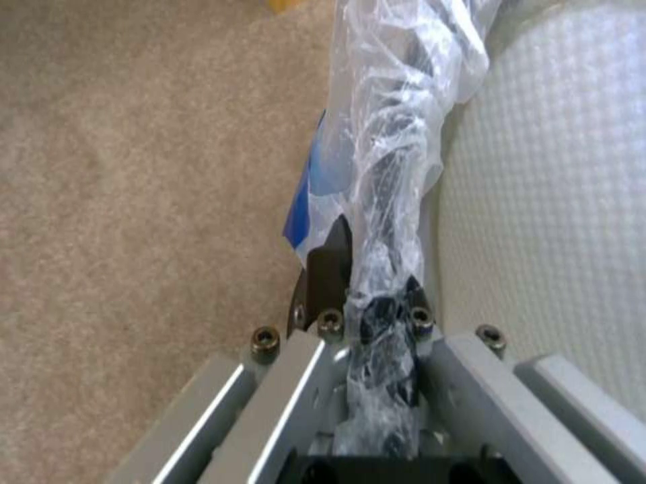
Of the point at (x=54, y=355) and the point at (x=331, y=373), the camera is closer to the point at (x=331, y=373).
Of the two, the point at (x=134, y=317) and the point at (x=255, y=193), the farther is the point at (x=255, y=193).
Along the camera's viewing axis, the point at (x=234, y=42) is 51.4 cm out.
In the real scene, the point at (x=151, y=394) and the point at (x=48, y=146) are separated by 29.3 cm, point to point.
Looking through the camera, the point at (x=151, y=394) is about 35.3 cm away.
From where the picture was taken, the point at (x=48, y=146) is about 43.2 cm away.
